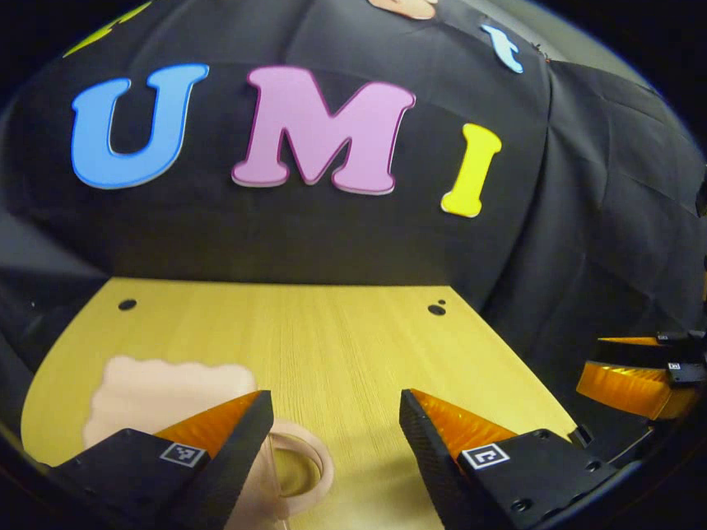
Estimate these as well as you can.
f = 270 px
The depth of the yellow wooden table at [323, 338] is 594 mm.
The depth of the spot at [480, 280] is 949 mm.
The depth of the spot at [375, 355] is 571 mm.
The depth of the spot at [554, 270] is 792 mm.
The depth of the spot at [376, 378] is 501 mm.
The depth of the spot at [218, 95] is 389 mm.
